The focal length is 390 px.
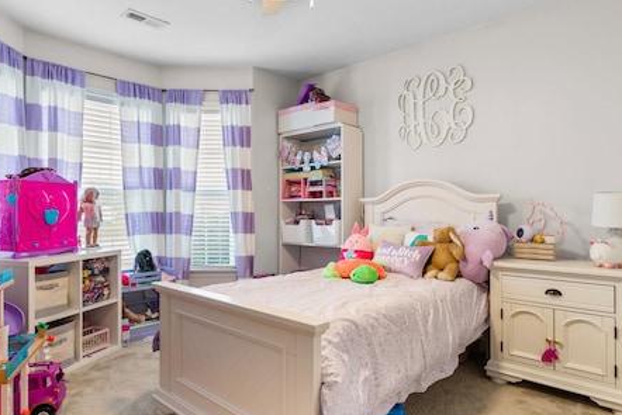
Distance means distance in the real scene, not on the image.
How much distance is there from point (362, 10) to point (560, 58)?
1421 mm

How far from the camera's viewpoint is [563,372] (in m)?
2.50

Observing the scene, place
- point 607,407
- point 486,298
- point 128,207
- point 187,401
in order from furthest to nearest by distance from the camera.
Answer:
point 128,207
point 486,298
point 607,407
point 187,401

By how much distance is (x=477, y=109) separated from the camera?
3290 mm

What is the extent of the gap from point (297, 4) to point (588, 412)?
10.1 feet

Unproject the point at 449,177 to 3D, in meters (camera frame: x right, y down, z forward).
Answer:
(1.14, -0.25, 3.43)

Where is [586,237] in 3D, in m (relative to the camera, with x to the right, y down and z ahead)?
(1.83, 0.20, 2.85)

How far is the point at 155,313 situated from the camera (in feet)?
11.9

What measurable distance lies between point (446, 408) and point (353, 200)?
1992 millimetres

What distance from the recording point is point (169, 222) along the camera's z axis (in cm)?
385

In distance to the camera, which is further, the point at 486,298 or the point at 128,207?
the point at 128,207

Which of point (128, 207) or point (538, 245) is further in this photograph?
point (128, 207)

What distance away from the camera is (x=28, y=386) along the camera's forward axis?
200 cm

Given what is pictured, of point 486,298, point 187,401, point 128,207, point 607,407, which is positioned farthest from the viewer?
point 128,207

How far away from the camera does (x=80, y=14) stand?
275 cm

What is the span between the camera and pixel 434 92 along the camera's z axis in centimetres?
350

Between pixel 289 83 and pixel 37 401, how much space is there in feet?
11.9

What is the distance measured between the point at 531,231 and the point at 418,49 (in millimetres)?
1789

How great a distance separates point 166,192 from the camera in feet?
12.7

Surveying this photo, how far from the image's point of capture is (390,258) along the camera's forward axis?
2858 mm

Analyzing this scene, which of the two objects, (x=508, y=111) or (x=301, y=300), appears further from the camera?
(x=508, y=111)

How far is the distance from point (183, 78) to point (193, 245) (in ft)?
5.66

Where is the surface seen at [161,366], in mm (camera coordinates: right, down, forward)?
(-846, 891, 2132)
